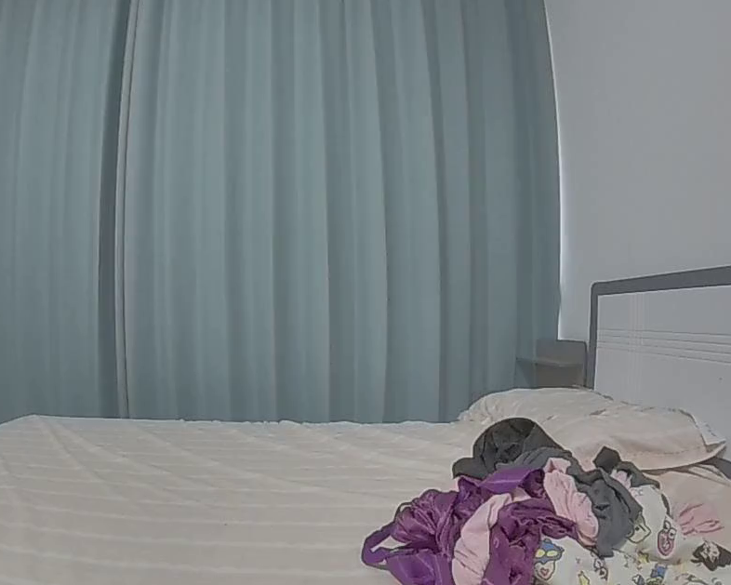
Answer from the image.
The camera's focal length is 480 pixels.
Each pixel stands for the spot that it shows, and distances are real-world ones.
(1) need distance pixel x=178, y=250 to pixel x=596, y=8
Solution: ~1.76 m
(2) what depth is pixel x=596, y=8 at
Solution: ~1.57 m
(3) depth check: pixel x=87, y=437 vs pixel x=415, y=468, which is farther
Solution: Pixel x=87, y=437
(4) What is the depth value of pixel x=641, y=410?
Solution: ~1.11 m
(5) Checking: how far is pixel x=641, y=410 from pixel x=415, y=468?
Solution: ~0.61 m
